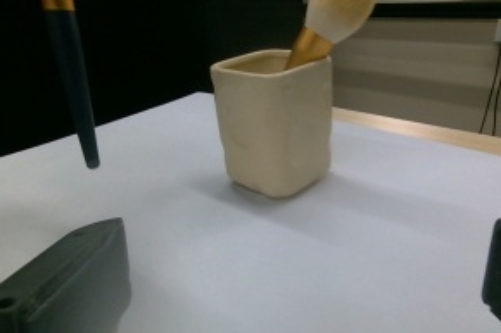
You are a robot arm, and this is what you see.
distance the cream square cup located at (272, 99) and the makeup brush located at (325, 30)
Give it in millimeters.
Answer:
68 mm
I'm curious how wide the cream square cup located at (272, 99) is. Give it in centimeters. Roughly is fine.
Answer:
9 cm
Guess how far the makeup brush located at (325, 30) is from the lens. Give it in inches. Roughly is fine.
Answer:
11 in
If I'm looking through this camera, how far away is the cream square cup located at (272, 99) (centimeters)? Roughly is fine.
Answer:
27 cm
